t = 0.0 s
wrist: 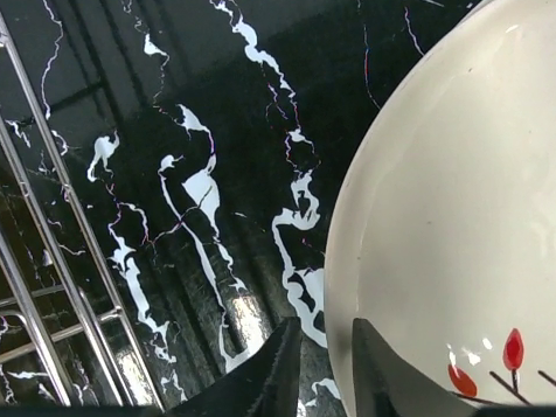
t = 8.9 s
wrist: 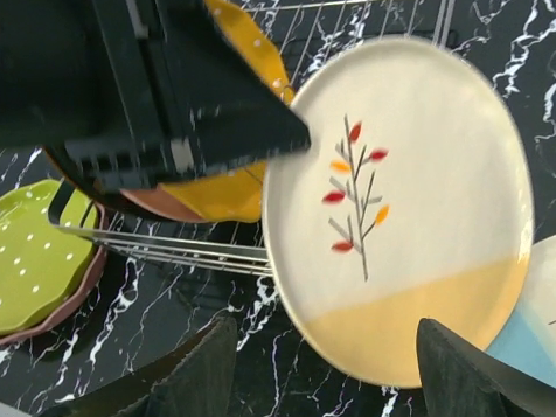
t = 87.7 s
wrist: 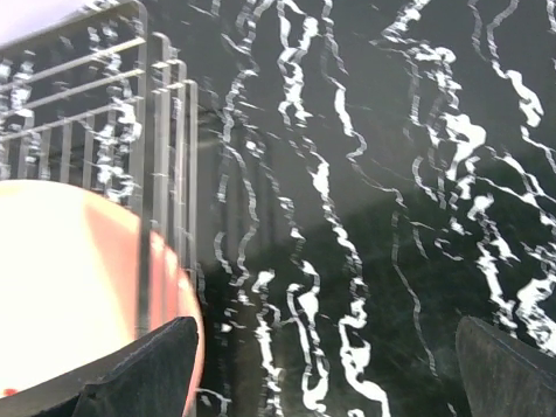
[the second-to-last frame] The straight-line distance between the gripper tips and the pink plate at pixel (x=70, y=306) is 41.5 cm.
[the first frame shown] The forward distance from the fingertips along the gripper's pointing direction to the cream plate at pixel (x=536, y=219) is 3.4 cm.
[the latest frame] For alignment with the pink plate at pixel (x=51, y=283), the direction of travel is left.
